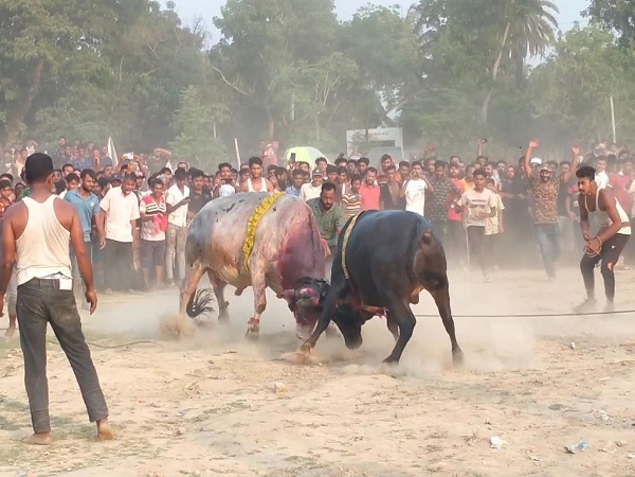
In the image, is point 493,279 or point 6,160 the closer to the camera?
point 493,279

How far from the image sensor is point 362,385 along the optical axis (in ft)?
29.1

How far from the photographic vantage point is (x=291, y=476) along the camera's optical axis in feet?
21.0

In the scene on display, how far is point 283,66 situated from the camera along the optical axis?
46.5 metres

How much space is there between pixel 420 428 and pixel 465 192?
10225mm

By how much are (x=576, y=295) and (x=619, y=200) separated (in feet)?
14.0

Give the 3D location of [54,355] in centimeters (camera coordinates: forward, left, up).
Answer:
(1081, 259, -115)

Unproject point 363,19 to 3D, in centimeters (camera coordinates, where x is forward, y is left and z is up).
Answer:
(5520, -232, 1103)

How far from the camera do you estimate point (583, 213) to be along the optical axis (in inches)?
486

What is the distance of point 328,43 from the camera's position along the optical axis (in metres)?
50.7

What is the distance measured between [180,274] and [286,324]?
5.12 meters

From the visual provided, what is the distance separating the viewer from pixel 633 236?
1810cm

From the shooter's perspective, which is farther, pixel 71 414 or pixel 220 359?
pixel 220 359

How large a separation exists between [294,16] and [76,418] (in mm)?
40696

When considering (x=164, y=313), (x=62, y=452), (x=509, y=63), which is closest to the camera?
(x=62, y=452)

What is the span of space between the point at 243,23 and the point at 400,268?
1503 inches

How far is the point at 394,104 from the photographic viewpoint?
2274 inches

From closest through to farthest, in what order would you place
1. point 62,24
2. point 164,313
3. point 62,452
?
point 62,452 < point 164,313 < point 62,24

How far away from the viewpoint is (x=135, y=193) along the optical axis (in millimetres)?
16509

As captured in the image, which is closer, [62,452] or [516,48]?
[62,452]

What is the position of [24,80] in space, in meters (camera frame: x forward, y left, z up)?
(37.71, 10.06, 5.44)

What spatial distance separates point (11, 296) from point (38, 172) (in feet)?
15.2

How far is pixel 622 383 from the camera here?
8550 millimetres
